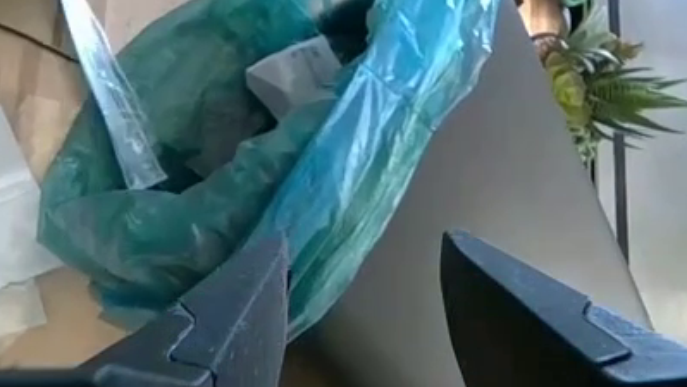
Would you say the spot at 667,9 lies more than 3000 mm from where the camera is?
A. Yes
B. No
B. No

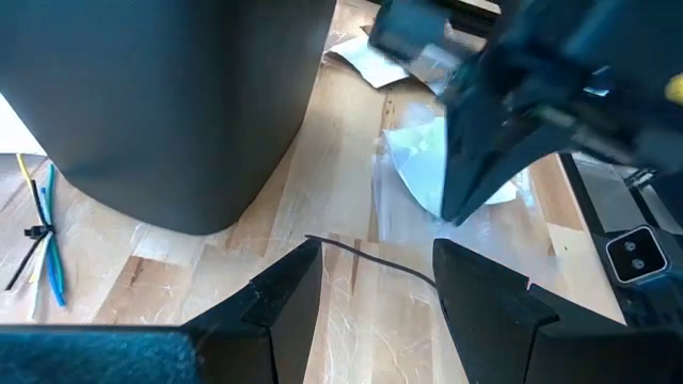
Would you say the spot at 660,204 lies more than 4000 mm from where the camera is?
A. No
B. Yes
A. No

